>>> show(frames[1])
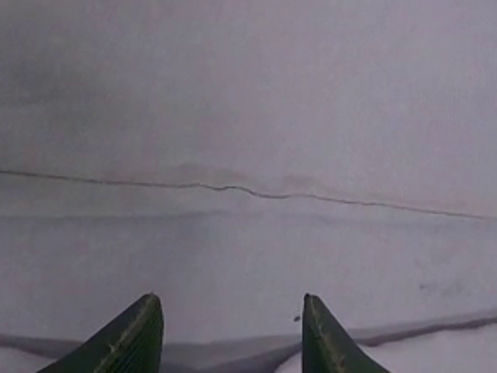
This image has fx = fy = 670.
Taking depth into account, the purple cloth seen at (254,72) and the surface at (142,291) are 73 millimetres apart.
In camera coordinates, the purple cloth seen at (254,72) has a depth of 199 millimetres.
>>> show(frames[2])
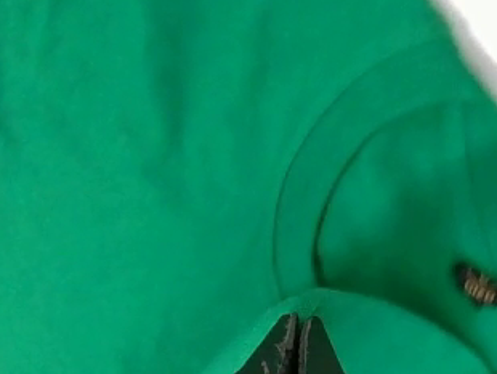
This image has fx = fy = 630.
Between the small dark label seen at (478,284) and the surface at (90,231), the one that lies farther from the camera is the surface at (90,231).
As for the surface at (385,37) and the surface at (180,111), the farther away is the surface at (180,111).
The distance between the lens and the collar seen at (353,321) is 224 millimetres.
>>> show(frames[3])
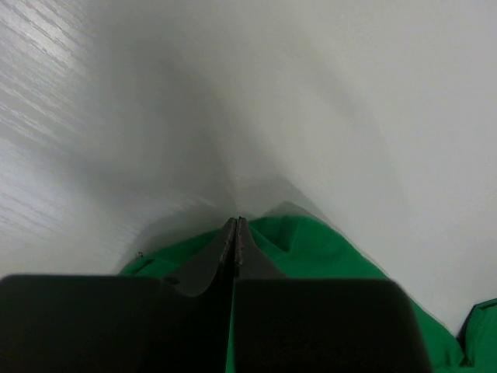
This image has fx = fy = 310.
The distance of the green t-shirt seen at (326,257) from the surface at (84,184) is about 143 millimetres.
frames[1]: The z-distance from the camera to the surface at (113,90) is 179 millimetres.
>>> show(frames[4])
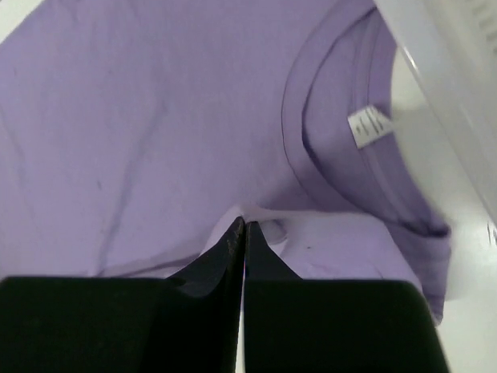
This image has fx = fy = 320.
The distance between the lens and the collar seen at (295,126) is 258 millimetres.
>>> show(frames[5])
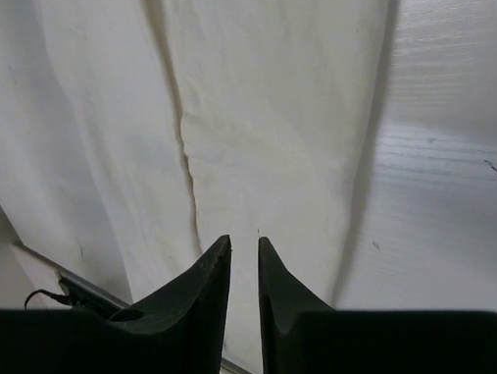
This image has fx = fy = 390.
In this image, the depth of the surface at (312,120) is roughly 186 millimetres.
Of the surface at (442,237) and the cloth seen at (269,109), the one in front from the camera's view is the surface at (442,237).
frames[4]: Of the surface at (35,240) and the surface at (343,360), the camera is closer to the surface at (343,360).
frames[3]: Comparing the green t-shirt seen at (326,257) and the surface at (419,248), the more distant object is the surface at (419,248).
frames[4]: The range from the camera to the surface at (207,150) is 299 millimetres.
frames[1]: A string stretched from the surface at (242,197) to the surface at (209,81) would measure 38 millimetres.
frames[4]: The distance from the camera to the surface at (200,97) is 286 millimetres.
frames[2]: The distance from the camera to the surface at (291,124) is 230 millimetres.
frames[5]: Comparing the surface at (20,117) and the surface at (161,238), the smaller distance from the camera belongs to the surface at (161,238).
